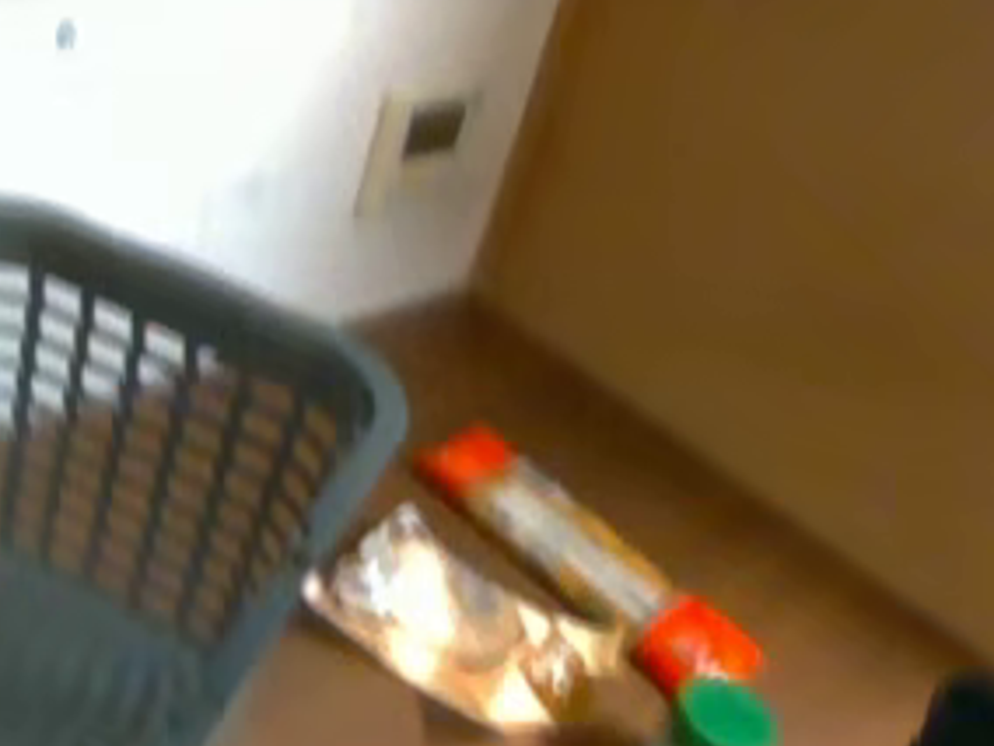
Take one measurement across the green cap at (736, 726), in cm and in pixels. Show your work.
True size ≈ 6.9 cm
Edge pixels: (673, 726), (775, 726)
Size in pixels = 775 - 673 = 102 px
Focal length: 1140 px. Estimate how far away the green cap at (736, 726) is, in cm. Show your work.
Depth = focal length × true size / size in pixels = 1140 × 6.9 / 102 = 77.1 cm
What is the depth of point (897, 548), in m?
1.02
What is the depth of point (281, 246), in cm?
102.8
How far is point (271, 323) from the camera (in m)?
0.63
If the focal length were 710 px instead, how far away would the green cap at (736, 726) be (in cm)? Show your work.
Depth = focal length × true size / size in pixels = 710 × 6.9 / 102 = 48.0 cm
